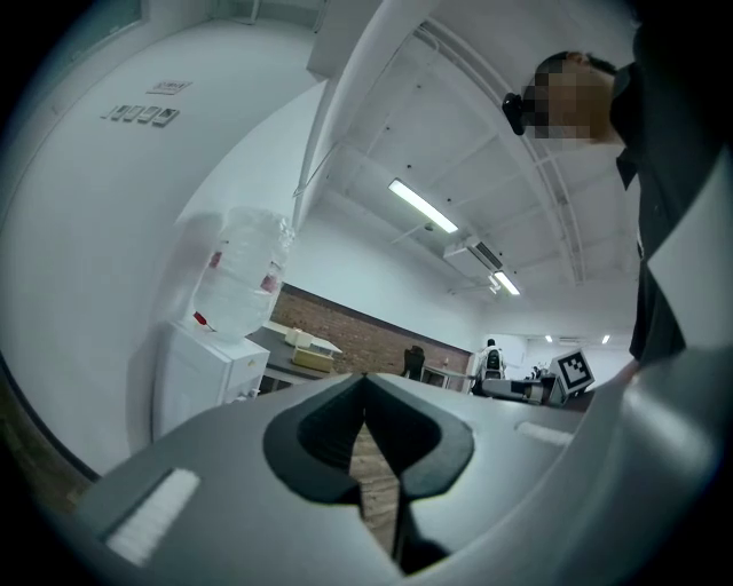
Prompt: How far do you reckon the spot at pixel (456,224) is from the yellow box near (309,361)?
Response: 2.56m

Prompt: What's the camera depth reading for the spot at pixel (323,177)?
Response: 2.25m

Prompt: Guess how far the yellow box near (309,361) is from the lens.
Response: 0.93m

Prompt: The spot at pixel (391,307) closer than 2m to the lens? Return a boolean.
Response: false

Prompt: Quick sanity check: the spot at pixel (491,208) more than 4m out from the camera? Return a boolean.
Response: false

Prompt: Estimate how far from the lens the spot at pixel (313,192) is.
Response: 2.16m

